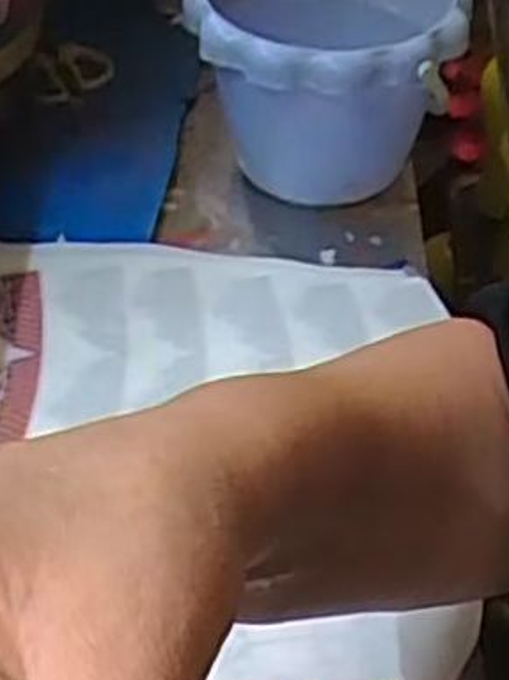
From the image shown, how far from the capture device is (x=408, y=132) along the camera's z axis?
639mm

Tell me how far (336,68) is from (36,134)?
0.203 metres

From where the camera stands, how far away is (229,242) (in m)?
0.656

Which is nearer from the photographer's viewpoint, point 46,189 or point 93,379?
point 93,379

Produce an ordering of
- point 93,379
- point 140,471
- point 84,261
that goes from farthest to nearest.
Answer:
1. point 84,261
2. point 93,379
3. point 140,471

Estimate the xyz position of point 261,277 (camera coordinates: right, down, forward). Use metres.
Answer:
(0.004, -0.035, 0.629)

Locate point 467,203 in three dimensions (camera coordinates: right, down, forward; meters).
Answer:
(0.232, -0.148, 1.199)

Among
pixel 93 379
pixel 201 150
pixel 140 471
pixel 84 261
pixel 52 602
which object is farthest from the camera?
pixel 201 150

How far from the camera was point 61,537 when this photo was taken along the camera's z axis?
0.584 ft

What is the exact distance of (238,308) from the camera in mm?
614

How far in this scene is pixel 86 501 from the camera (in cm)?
18.5

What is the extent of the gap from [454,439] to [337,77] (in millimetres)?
309

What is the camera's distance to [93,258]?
0.632m

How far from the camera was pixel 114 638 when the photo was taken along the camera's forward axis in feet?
0.538

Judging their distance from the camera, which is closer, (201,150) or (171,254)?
(171,254)

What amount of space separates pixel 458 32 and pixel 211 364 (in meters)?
0.229

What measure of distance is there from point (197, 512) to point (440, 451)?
142 mm

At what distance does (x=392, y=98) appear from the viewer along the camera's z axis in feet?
1.984

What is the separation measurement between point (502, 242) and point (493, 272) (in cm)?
4.7

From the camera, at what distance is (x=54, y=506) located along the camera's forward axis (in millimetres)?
183

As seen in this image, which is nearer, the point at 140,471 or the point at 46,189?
the point at 140,471

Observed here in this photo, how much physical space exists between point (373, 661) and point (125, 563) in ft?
0.948

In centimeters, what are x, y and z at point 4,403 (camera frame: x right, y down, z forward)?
(-12.5, 3.2, 55.0)
